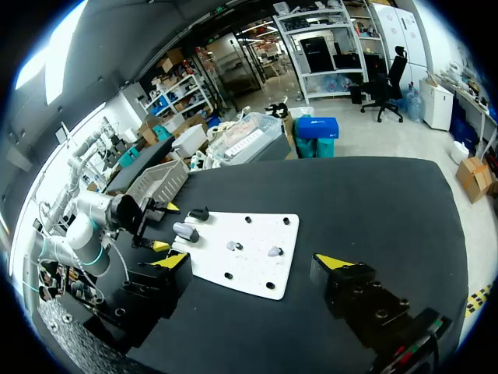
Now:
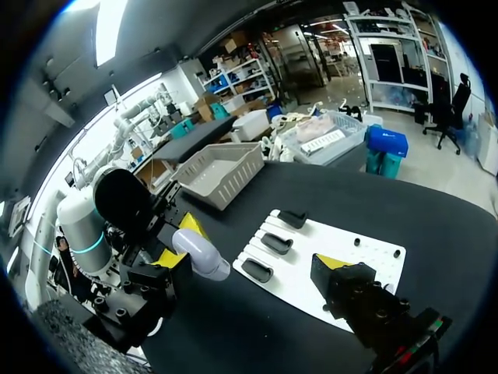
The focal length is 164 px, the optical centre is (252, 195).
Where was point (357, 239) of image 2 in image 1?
[247, 217]
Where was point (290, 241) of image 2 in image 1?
[195, 231]
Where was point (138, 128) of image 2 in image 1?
[89, 164]
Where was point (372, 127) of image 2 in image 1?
[301, 118]
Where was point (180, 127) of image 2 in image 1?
[127, 155]
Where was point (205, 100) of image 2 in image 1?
[147, 124]
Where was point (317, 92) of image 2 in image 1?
[254, 95]
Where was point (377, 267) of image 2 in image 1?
[268, 236]
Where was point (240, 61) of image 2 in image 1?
[177, 79]
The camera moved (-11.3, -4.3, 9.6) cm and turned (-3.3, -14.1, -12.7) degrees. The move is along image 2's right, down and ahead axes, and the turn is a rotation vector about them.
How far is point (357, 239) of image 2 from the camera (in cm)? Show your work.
In image 1: (247, 217)
Lens distortion: too large to triangulate
Depth ≈ 23.1 cm
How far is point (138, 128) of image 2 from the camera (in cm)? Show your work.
In image 1: (89, 164)
Lens distortion: too large to triangulate
Depth ≈ 228.0 cm
